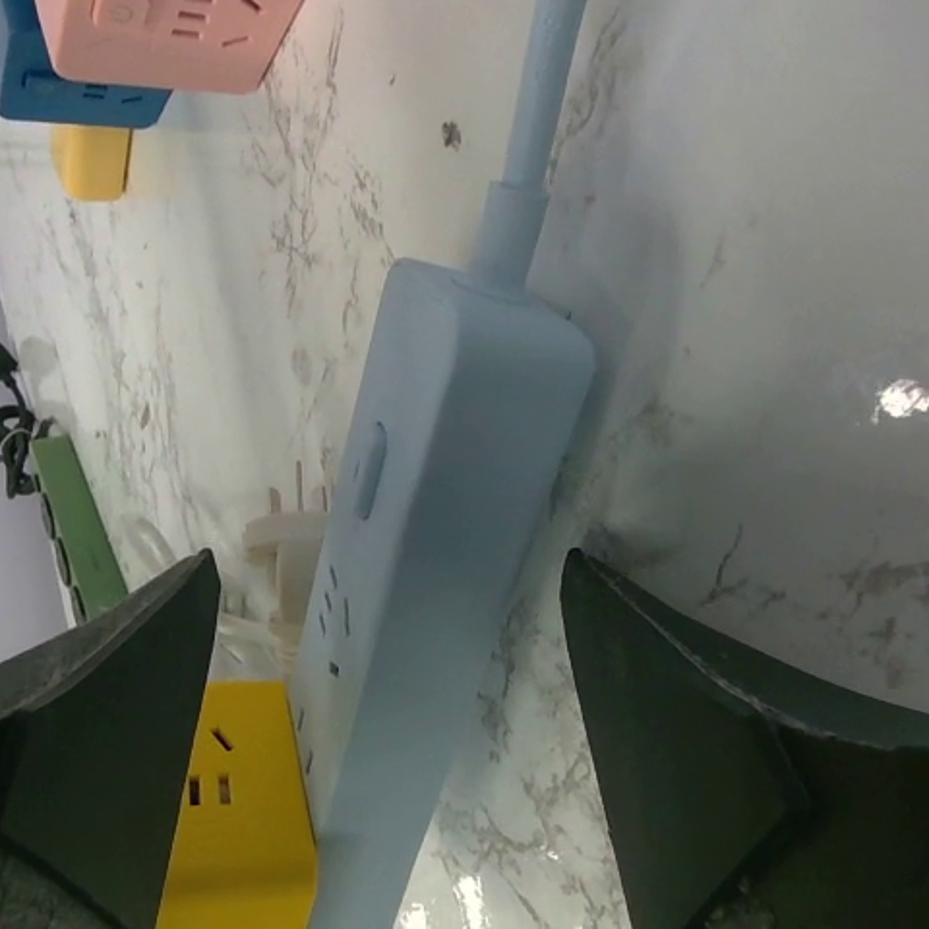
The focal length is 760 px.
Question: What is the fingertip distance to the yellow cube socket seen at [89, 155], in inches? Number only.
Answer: 11.2

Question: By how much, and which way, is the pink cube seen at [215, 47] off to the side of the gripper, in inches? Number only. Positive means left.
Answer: 1.9

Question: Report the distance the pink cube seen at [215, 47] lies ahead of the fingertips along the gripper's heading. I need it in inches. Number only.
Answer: 5.6

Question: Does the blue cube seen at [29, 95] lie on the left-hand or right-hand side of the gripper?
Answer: left

